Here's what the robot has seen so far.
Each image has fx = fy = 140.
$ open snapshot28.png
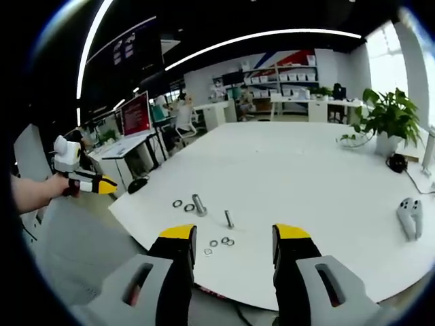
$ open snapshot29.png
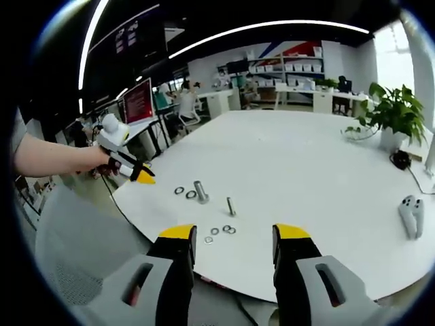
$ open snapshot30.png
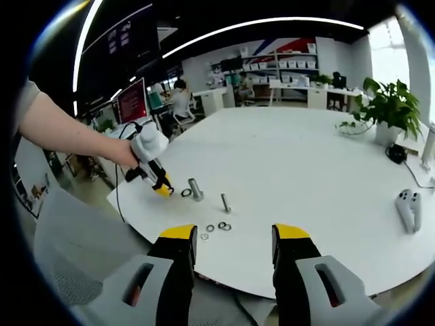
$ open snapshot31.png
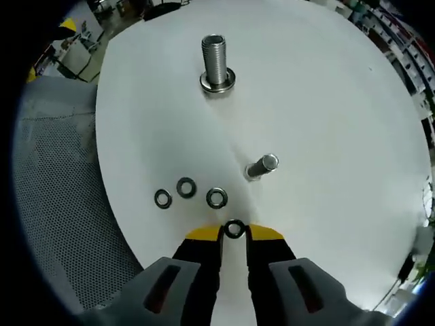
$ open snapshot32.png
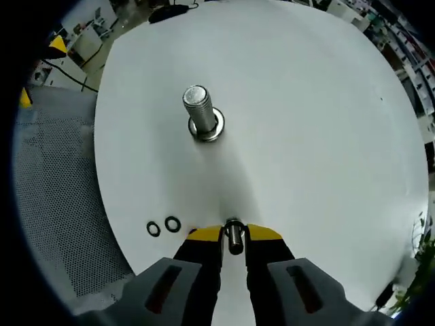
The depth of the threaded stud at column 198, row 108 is 0.1 m.
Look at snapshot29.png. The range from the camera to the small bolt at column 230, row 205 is 0.3 m.
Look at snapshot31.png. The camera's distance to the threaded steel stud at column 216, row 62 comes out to 0.1 m.
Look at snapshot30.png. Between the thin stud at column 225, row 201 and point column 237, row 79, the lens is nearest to the thin stud at column 225, row 201.
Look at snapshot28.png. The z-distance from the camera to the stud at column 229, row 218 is 0.3 m.
